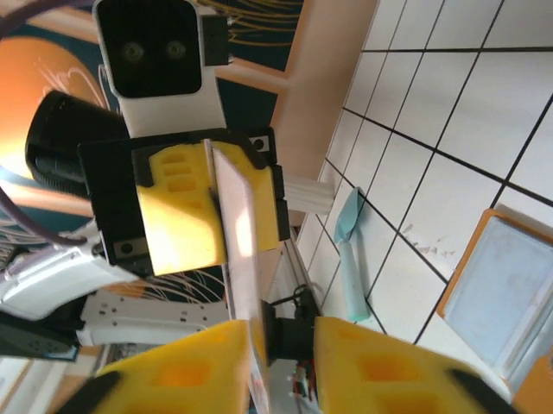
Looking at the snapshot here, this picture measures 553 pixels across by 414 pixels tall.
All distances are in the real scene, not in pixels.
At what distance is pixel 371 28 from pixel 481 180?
40.3cm

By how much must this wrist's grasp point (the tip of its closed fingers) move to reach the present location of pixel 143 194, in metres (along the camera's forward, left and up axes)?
(0.026, 0.049, 0.040)

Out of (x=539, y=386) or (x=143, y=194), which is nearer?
(x=143, y=194)

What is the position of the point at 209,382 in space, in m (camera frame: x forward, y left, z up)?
(0.060, 0.012, -0.031)

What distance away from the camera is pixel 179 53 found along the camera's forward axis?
157 mm

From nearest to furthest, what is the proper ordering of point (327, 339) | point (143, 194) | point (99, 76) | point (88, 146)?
point (327, 339) → point (143, 194) → point (88, 146) → point (99, 76)

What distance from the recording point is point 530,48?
0.271 m

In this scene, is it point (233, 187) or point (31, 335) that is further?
point (31, 335)

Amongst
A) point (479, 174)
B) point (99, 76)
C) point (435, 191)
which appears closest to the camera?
point (479, 174)

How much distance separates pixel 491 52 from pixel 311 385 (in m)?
0.470

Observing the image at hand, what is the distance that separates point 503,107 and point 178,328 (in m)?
0.444

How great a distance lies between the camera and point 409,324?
345 millimetres

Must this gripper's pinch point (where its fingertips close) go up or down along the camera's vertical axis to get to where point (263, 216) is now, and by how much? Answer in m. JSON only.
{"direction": "up", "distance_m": 0.032}

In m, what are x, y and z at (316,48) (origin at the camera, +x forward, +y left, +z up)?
(0.649, -0.077, 0.310)

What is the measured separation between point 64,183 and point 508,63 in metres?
0.365

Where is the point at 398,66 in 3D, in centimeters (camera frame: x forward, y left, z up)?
(46.3, -16.7, 19.7)

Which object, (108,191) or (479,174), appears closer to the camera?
(108,191)

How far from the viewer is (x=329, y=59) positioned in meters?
0.658

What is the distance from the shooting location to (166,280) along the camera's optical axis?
772 millimetres

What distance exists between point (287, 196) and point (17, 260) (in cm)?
37.7

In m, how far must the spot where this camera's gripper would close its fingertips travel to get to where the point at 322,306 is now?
0.484

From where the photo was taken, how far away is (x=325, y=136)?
69.0 cm

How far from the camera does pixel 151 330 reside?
45.2 cm

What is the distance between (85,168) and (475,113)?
0.322 meters

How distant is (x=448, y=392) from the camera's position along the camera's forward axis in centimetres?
5.6

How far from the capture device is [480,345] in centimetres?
24.9

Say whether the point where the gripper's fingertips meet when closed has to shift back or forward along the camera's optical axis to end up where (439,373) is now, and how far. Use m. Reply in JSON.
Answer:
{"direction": "back", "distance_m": 0.032}
